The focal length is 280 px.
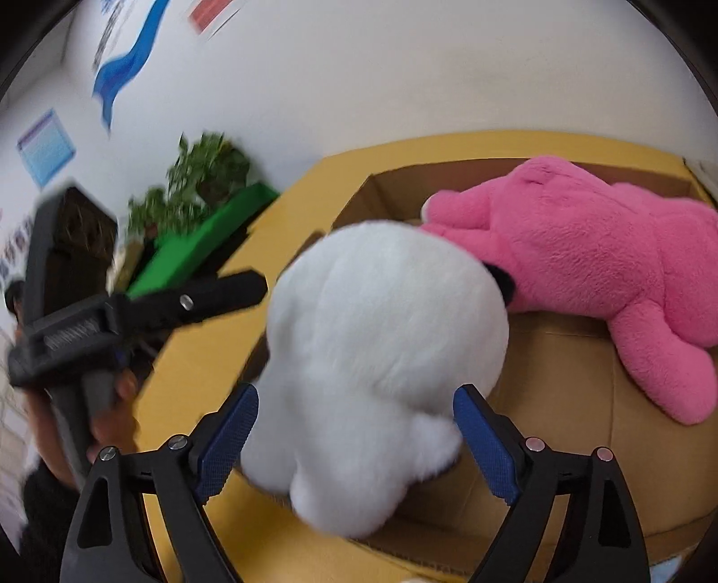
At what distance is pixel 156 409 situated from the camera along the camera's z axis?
33.9 cm

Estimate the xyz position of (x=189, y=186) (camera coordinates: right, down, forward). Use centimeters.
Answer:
(-58.9, -43.7, 78.8)

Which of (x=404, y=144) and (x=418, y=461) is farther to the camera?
(x=404, y=144)

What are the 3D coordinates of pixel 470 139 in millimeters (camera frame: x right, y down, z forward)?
(267, -391, 506)

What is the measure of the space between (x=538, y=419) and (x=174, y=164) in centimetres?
132.3

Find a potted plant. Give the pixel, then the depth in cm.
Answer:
(202,171), 80.5 cm

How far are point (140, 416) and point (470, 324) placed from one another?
516mm

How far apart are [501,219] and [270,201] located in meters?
1.065

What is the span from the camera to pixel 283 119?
2.365ft

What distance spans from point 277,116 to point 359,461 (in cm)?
96.2

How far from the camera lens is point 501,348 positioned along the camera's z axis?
140 mm

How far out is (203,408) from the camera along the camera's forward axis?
0.297 metres

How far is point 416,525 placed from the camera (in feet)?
0.453

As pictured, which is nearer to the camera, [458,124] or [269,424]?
[269,424]

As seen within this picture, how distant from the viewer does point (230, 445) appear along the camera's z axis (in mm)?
80

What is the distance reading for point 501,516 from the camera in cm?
11.9

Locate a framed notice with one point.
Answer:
(46, 148)

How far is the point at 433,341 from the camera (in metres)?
0.123

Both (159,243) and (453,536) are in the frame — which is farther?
(159,243)
